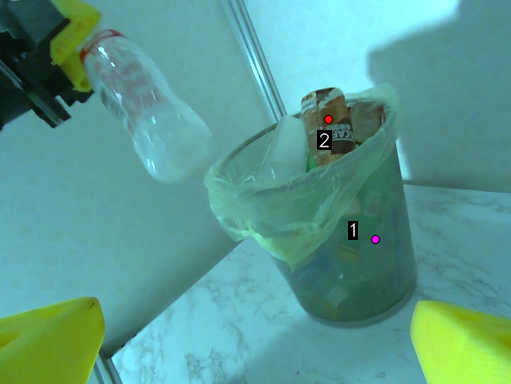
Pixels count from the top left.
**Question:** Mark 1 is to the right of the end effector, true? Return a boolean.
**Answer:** True

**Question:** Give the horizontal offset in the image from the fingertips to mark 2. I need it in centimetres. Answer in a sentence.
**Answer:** Seen from the wrist camera, mark 2 is offset from the fingertips by 9 centimetres to the right.

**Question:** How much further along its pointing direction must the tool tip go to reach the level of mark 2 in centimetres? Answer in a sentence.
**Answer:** Along the gripper's pointing direction, mark 2 lies ahead of the fingertips by 33 centimetres.

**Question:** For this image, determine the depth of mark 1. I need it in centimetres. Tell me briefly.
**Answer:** Mark 1 lies at roughly 40 centimetres from the camera.

